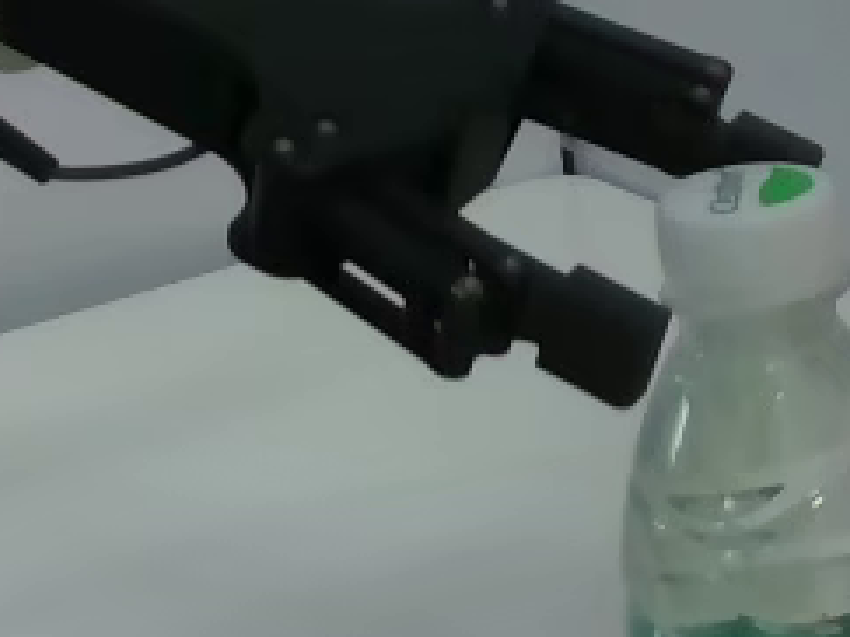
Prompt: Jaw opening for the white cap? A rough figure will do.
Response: 3 cm

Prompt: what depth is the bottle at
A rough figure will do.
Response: 38 cm

